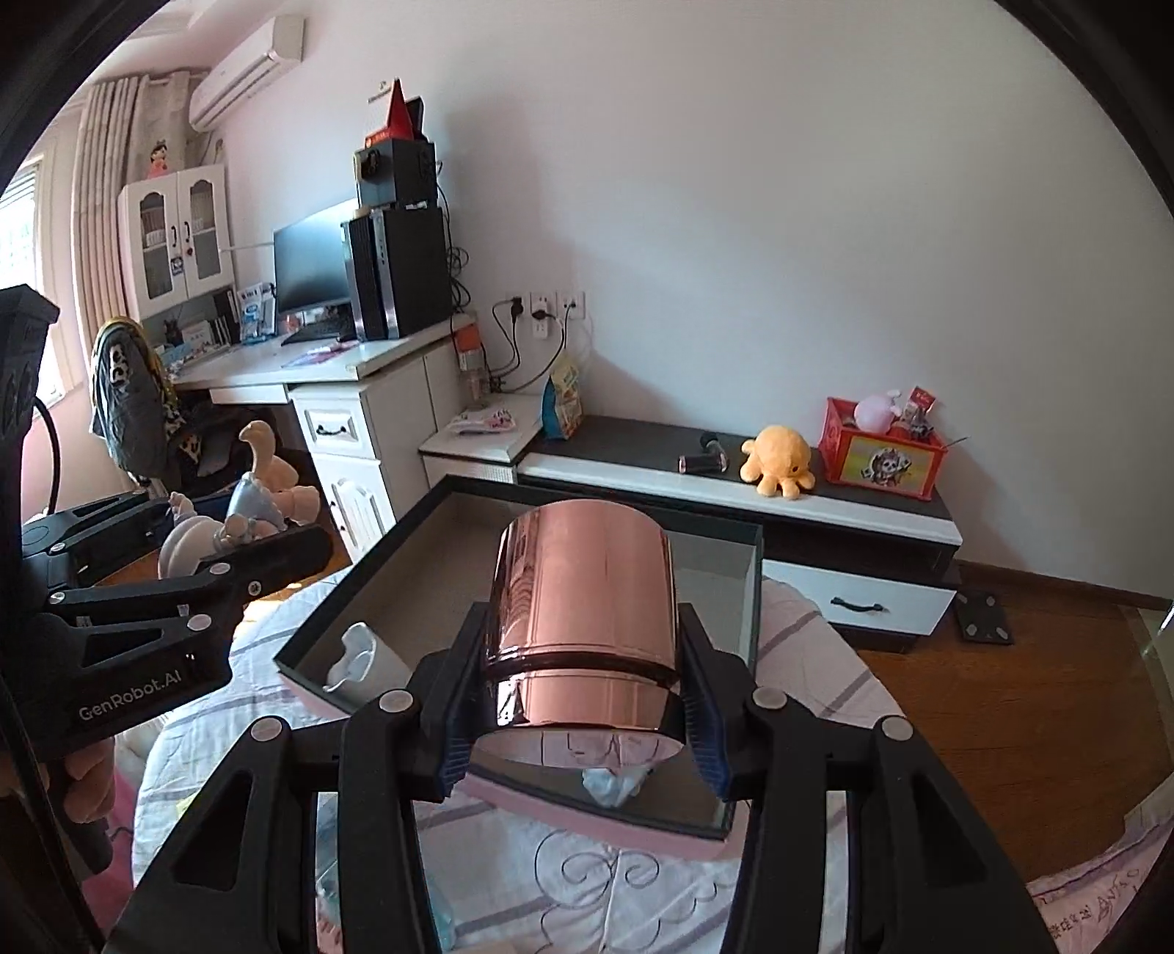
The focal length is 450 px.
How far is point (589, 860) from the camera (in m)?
0.185
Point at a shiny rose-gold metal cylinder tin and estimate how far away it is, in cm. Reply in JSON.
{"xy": [580, 641], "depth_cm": 8.6}
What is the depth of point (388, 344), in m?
1.061
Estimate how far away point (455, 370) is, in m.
1.301
